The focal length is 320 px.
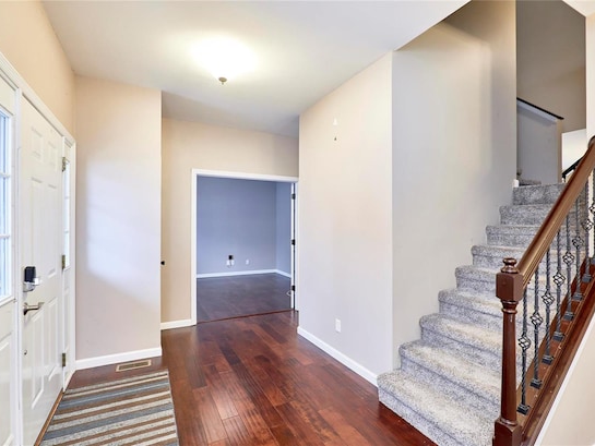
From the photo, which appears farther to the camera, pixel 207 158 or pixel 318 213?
pixel 207 158

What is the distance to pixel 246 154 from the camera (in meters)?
4.75

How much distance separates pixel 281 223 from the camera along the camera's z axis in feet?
28.5

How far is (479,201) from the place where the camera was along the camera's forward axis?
303 cm

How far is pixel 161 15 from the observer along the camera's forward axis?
7.17 feet

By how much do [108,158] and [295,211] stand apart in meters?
2.74

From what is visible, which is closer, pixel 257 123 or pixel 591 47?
pixel 591 47

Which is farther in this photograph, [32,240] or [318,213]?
[318,213]

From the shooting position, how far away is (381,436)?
208 cm

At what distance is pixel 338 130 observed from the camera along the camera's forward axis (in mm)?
3274

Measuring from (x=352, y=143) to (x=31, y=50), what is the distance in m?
2.38

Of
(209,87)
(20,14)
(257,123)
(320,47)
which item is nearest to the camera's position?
(20,14)

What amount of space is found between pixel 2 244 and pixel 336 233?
2512 mm

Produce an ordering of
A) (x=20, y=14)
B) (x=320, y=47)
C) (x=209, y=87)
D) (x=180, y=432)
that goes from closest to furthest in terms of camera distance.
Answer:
(x=20, y=14) < (x=180, y=432) < (x=320, y=47) < (x=209, y=87)

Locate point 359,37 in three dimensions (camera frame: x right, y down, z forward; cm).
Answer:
(47, -139, 240)

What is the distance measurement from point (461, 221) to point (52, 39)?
11.5 ft

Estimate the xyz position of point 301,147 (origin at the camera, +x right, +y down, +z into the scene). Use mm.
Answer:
(59, -934, 4004)

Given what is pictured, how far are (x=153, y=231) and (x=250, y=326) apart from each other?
181cm

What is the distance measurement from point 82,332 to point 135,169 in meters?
1.62

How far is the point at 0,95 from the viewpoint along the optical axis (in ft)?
4.97

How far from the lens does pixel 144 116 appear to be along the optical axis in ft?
10.9

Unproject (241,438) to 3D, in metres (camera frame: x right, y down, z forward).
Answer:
(-0.35, 1.38, 2.08)

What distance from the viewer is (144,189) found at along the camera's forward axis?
3309mm
